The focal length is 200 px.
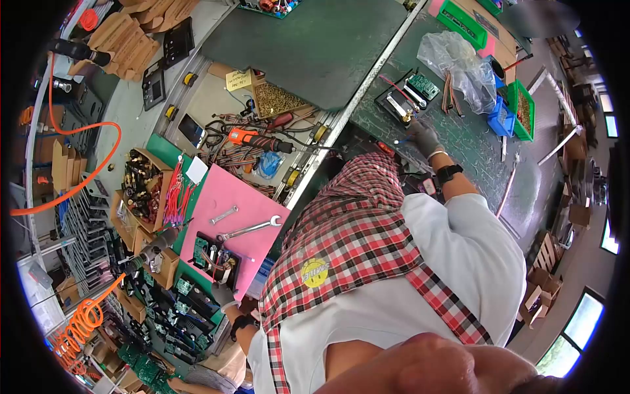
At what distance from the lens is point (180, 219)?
0.578m

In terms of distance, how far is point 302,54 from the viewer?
20.38 inches

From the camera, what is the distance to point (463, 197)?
29.3 cm

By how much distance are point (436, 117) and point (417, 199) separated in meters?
0.443

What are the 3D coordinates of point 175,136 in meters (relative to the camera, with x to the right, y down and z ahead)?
(-0.560, -0.224, 0.630)

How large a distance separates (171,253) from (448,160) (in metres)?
0.933

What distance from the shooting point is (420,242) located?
195 millimetres

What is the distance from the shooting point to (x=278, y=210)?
1.869 ft

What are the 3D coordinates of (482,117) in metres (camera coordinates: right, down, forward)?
(0.623, -0.282, 0.526)

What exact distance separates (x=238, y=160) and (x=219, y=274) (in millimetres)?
389

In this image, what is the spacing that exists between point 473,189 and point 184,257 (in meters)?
0.884

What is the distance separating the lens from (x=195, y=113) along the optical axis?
2.044ft

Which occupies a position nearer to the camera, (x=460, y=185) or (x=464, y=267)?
(x=464, y=267)

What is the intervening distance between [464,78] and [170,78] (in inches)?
42.98

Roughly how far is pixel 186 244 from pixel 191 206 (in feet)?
0.473

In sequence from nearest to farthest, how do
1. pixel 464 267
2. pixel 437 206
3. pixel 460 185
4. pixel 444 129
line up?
1. pixel 464 267
2. pixel 437 206
3. pixel 460 185
4. pixel 444 129

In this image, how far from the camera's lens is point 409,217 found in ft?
0.744

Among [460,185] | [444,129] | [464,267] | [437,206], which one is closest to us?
[464,267]

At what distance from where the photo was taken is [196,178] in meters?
0.561

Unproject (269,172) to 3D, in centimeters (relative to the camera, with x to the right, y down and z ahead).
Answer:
(-15.0, -6.6, 63.2)

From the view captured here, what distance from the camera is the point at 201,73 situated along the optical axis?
0.581m

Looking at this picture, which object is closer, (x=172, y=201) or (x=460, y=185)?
(x=460, y=185)

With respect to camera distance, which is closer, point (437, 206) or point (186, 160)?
point (437, 206)
